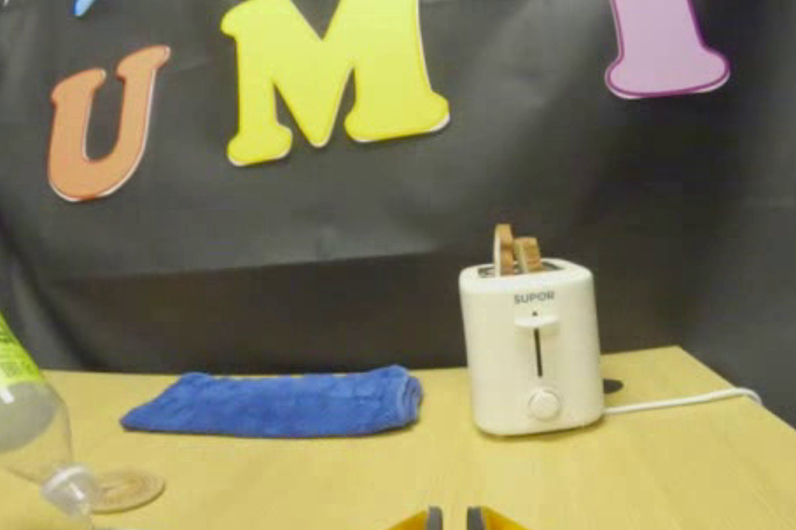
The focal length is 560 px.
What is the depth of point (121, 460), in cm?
45.3
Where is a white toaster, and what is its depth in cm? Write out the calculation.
Location: (532, 310)
Opposite edges: (467, 353), (599, 339)
Size in pixels = √((599 - 467)² + (353 - 339)²) = 133 px
Physical size ≈ 12.3 cm
Depth = focal length × physical size / size in pixels = 560 × 12.3 / 133 = 51.8 cm
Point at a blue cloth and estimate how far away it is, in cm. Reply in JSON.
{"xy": [291, 406], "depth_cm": 59.7}
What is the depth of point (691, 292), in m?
0.70
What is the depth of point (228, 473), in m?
0.44
